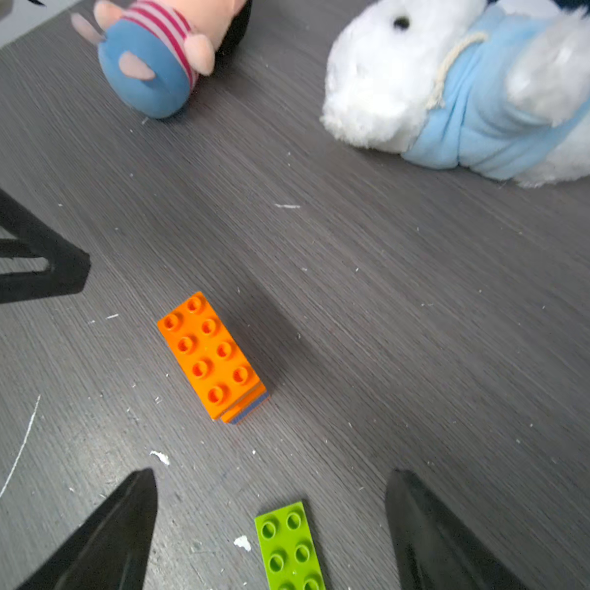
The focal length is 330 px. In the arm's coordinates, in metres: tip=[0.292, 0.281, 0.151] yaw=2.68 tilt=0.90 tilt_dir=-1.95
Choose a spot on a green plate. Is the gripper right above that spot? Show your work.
Green plate: pixel (290, 546)
Spot straight below the gripper: (302, 472)
Offset right in the picture ≈ -0.007 m
Offset up in the picture ≈ -0.037 m
Picture right, in the arm's axes = (cos(yaw), sin(yaw)) = (cos(2.68), sin(2.68)) = (-0.895, 0.445)
Picture up, in the arm's axes = (-sin(yaw), cos(yaw)) = (-0.445, -0.895)
Move = offset right · picture right + offset up · picture up = -0.007 · (-0.895, 0.445) + (-0.037) · (-0.445, -0.895) = (0.023, 0.030) m
Target = tip + move = (0.292, 0.281) + (0.023, 0.030) = (0.315, 0.311) m
Length of the move = √(0.023² + 0.030²) = 0.038 m
Lined up (within 0.02 m)? 0.038 ≥ 0.02, so no
